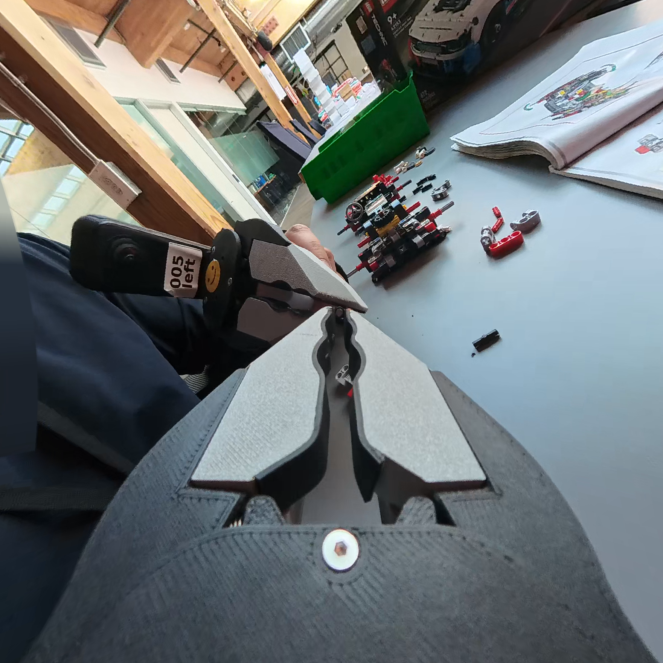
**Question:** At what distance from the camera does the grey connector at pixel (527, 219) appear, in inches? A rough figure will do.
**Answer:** It's roughly 9 in from the lens.

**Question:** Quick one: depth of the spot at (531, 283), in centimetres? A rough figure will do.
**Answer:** It's 20 cm away.

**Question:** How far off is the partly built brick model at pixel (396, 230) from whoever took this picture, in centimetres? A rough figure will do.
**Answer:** Close to 30 cm.

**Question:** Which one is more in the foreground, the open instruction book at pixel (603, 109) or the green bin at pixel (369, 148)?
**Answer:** The open instruction book is nearer.

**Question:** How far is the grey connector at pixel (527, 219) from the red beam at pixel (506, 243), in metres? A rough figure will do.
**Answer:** I'd say 0.03 m.

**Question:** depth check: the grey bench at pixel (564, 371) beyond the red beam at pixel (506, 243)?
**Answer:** Nope

